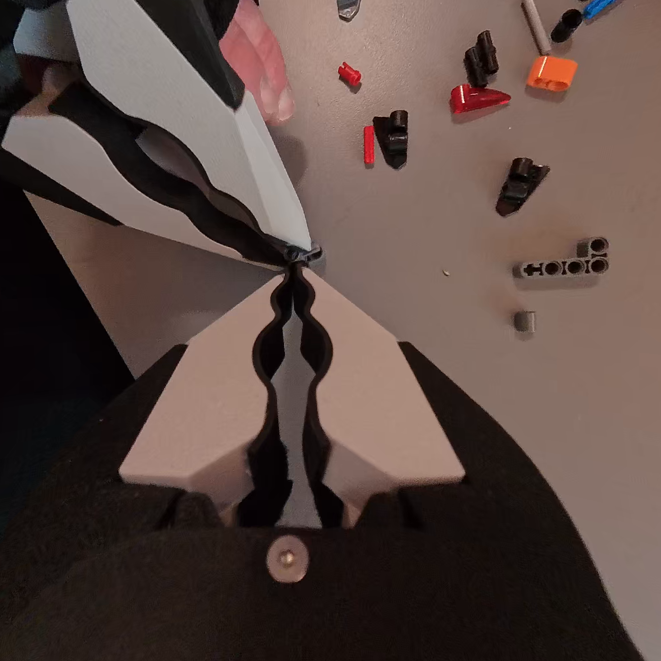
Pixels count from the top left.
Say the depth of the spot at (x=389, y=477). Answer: 67 mm
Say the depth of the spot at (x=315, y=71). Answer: 159 mm
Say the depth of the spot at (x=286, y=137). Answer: 164 mm
